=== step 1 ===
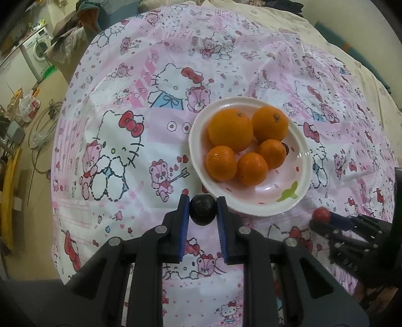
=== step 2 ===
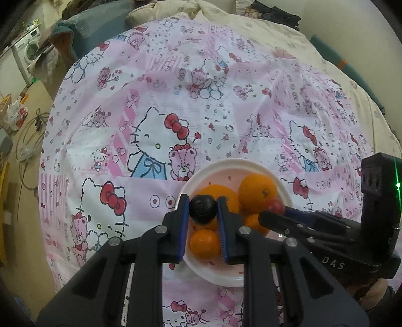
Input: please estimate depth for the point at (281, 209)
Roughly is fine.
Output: About 16 cm.
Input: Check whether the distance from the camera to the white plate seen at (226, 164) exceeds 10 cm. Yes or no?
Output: Yes.
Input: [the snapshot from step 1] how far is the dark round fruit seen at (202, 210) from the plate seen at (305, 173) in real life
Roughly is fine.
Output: About 19 cm.
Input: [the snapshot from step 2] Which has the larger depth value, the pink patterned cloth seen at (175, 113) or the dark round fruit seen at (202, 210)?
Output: The pink patterned cloth.
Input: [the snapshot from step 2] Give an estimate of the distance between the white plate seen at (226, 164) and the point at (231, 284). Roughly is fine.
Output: About 18 cm.
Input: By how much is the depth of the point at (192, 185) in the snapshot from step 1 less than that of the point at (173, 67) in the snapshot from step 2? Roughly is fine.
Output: 8 cm.
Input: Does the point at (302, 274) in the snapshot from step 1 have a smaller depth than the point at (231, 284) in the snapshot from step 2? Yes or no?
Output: Yes.
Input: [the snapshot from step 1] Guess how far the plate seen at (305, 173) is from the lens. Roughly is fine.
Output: About 20 cm.
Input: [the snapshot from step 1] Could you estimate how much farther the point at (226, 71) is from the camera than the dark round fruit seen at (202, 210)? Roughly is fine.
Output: About 18 cm.
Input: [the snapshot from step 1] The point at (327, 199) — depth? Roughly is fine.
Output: About 20 cm.
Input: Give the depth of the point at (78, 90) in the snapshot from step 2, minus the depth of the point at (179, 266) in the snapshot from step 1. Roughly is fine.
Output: 6 cm.
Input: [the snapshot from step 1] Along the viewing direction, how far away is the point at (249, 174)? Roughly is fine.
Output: About 18 cm.
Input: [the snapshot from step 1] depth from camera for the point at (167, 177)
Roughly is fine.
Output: About 19 cm.
